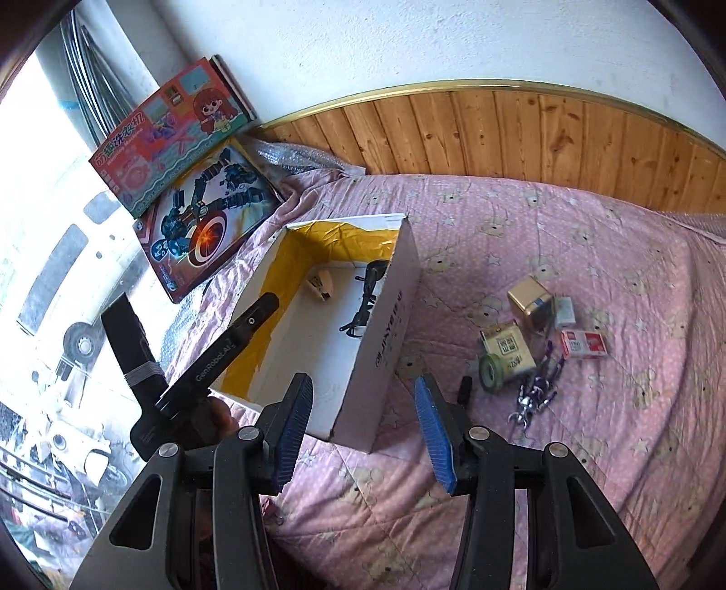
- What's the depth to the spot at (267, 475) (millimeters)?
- 64 mm
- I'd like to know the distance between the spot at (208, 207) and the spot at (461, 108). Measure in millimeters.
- 689 mm
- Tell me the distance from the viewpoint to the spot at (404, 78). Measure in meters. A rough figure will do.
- 0.43 m
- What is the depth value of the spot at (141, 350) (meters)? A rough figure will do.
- 0.15 m
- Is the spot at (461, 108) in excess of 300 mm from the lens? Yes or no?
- Yes
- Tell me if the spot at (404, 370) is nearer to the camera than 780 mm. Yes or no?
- Yes
